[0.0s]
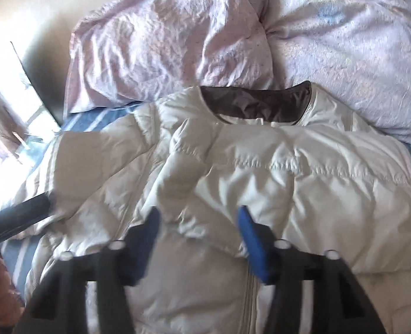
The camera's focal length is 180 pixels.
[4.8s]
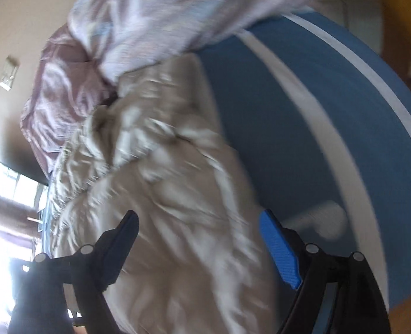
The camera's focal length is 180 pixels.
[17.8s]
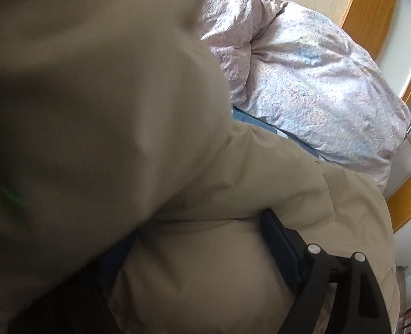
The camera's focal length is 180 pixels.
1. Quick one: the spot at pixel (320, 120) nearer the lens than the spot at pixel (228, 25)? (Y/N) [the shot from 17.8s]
N
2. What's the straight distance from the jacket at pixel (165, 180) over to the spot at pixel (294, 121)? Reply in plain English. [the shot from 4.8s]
Close to 0.171m.
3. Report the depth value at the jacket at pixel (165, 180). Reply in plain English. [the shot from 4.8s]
Around 0.200m.
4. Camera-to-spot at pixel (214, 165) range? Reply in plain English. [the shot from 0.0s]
Maybe 0.186m.
